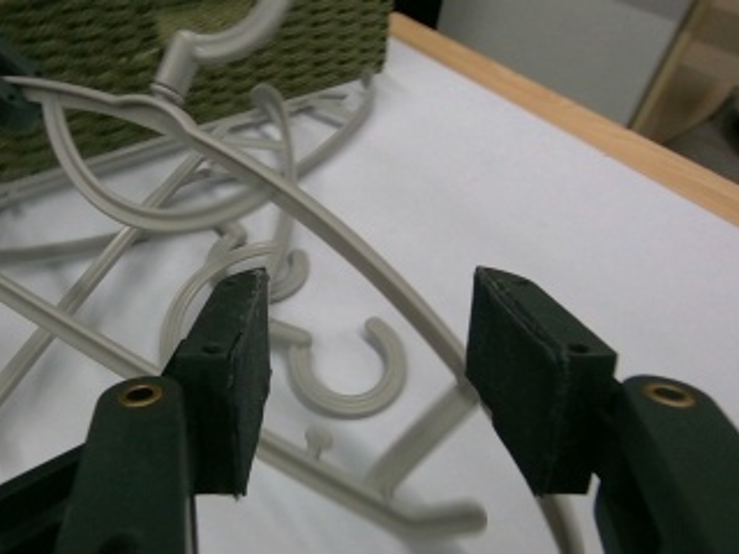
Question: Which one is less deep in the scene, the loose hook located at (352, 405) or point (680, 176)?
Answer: Pretty sure it's the loose hook located at (352, 405).

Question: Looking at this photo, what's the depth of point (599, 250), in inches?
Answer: I'd say 14.1 inches.

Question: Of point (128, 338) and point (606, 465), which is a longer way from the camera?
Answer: Point (128, 338), by depth.

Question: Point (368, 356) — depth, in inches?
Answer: That's 11.0 inches.

